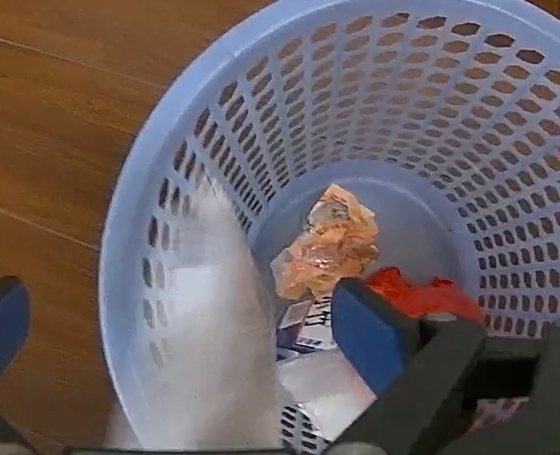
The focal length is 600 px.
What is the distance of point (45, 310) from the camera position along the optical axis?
401 millimetres

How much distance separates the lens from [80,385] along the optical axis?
0.39 metres

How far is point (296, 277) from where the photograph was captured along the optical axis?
36.5 cm

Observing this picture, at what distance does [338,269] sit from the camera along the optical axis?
1.216 ft

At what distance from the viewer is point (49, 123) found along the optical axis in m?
0.45

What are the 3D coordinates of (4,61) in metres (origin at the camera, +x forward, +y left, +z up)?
(0.461, 0.233, 0.139)

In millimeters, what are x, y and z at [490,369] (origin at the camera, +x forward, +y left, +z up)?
(93, -35, -24)

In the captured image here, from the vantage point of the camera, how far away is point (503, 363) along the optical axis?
92mm

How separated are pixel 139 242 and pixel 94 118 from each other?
26.0cm

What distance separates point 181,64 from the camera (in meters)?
0.48

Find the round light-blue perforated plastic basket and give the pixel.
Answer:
(407, 15)

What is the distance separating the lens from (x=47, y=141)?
17.38 inches

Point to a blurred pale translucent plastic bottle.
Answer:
[230, 314]
